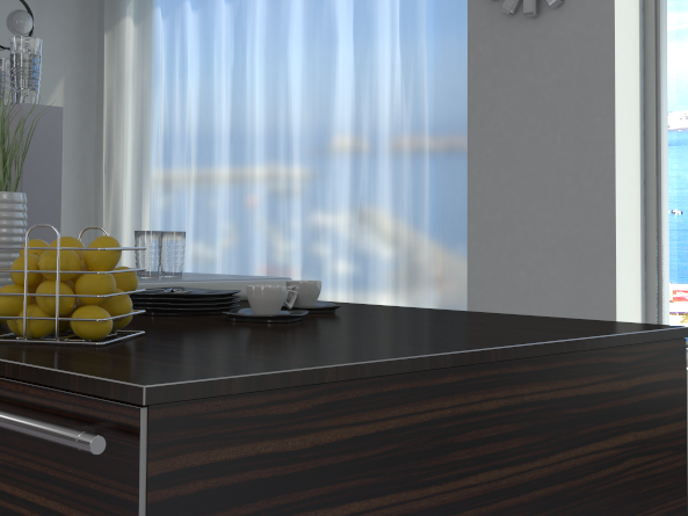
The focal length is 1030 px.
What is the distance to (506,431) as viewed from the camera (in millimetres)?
1582

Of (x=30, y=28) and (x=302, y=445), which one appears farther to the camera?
(x=30, y=28)

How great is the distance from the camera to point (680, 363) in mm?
2004

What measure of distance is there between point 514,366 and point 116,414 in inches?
27.4

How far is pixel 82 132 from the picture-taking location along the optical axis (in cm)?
718

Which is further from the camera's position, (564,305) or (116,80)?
(116,80)

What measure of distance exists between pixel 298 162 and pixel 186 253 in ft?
3.93

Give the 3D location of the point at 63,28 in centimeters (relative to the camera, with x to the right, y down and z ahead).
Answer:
(-197, -161, 703)

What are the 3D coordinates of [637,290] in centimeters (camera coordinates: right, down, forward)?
(125, 13, 453)

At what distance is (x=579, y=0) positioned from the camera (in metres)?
4.48

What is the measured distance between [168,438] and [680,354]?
1.21 meters

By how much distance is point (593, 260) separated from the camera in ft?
14.6

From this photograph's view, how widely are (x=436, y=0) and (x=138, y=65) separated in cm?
248

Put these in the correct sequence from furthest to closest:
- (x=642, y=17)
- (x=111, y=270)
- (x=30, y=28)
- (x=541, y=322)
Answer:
(x=30, y=28), (x=642, y=17), (x=541, y=322), (x=111, y=270)

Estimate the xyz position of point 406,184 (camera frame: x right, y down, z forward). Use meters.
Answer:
(0.31, -0.37, 5.22)

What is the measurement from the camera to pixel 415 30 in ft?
17.1

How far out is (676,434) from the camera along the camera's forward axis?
1.99 metres

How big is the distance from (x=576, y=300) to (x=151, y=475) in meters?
3.62

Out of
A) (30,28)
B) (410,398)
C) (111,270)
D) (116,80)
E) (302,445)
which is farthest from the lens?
(116,80)

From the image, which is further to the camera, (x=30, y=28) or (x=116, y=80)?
(x=116, y=80)

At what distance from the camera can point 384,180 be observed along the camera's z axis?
5364 millimetres

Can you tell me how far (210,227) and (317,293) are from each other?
13.6 feet

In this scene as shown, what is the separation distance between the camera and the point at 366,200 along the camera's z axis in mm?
5435
